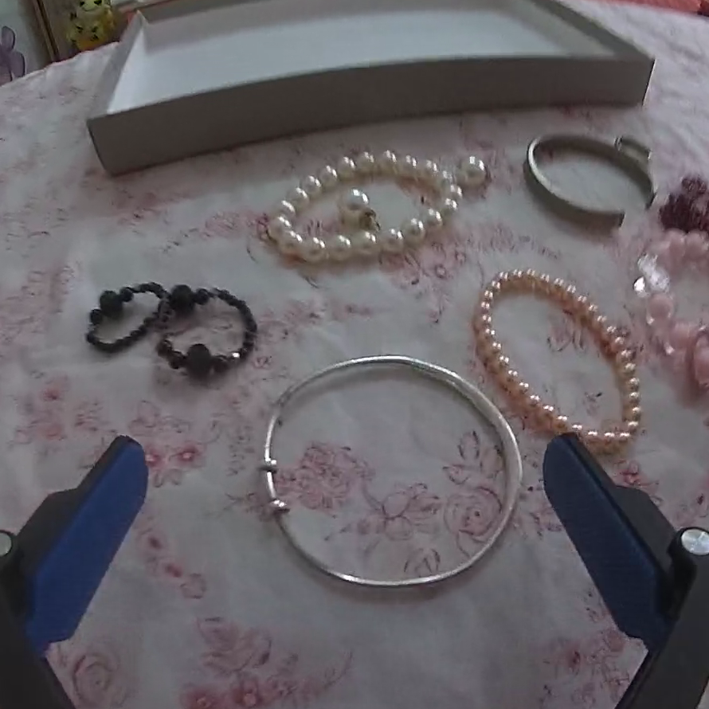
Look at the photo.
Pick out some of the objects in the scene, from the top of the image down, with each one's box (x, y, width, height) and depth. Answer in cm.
silver bangle bracelet: [524, 135, 132, 96], 21.0 cm
white pearl bracelet: [266, 151, 221, 113], 17.7 cm
black bead bracelet: [86, 283, 83, 71], 16.5 cm
black bead bracelet: [156, 284, 101, 95], 15.1 cm

